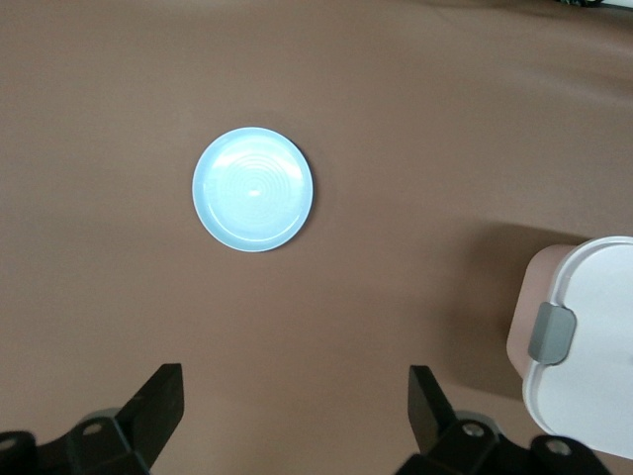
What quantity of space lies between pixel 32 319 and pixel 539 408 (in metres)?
0.779

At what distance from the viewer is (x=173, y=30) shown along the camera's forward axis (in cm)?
57.9

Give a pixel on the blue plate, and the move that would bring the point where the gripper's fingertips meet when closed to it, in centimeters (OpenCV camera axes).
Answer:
(253, 189), offset (-9.0, -14.2, 42.0)

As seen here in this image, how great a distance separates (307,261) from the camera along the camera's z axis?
592mm

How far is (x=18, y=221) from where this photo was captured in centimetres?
64.0

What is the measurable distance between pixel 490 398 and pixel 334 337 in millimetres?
253

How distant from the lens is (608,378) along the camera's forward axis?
1.349 ft

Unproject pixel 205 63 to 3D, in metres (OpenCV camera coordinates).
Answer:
(-0.174, -0.270, 0.578)

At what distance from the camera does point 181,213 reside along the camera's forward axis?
60.7cm

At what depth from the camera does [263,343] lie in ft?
2.011

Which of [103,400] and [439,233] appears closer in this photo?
[439,233]

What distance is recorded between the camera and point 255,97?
575 mm

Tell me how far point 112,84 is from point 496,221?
2.044 ft

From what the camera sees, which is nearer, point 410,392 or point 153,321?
point 410,392

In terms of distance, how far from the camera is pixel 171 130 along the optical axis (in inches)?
23.41

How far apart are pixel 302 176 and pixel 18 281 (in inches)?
20.65

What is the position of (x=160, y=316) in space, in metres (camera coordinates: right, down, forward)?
(-0.262, 0.123, 0.629)

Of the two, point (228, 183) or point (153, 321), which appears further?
point (153, 321)
